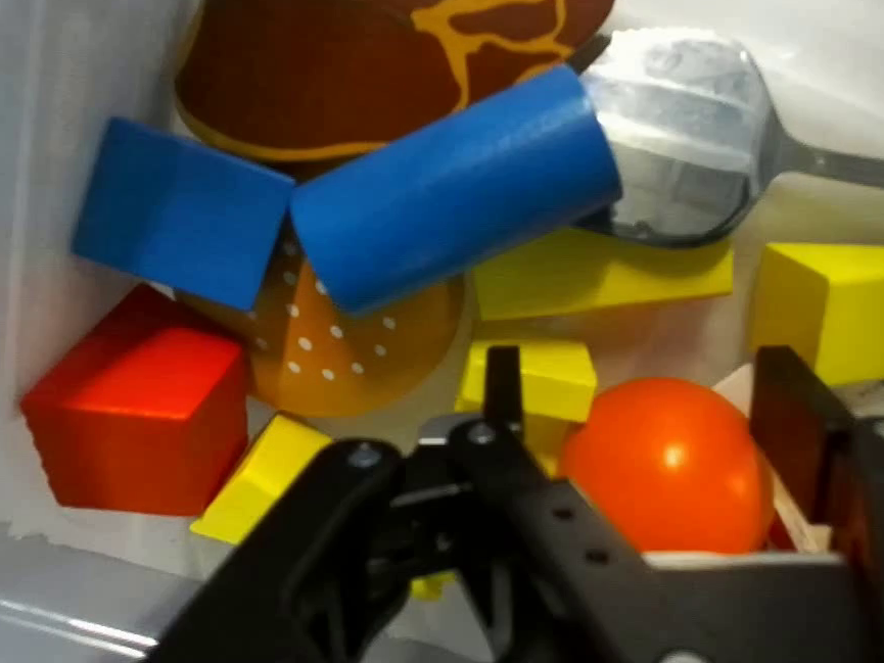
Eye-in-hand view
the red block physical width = 5.2cm
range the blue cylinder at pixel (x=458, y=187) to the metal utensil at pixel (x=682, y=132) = 5.3cm
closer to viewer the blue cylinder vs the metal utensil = the blue cylinder
